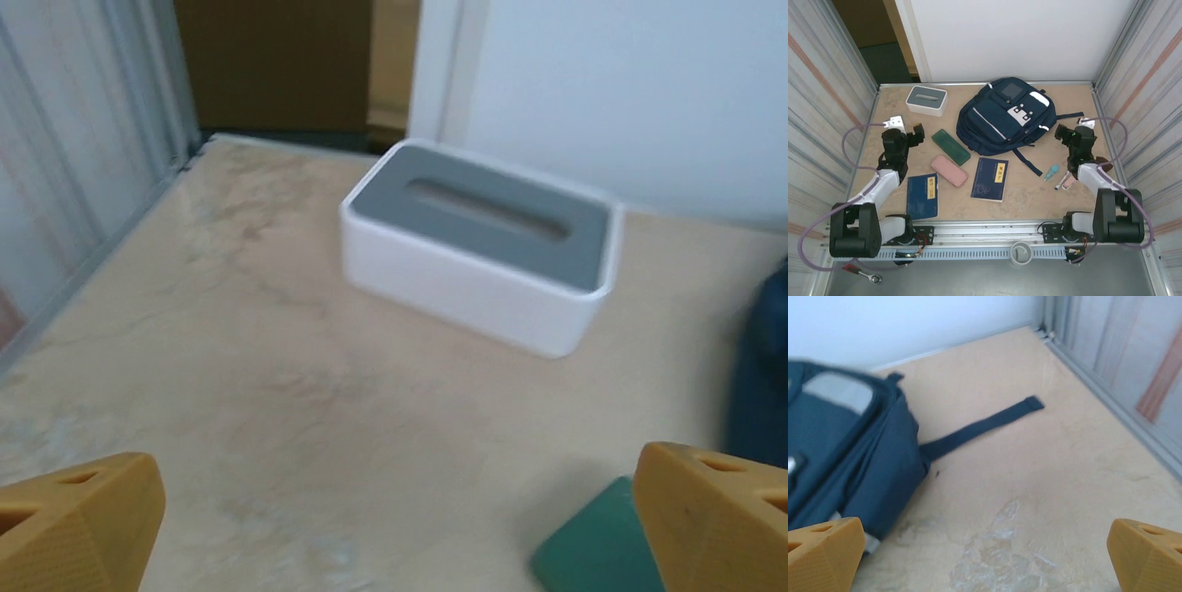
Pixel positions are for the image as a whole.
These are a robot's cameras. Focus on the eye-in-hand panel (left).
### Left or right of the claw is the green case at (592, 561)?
right

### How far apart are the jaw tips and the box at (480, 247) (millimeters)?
227 millimeters

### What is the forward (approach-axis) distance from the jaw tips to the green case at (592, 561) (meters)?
0.073 meters

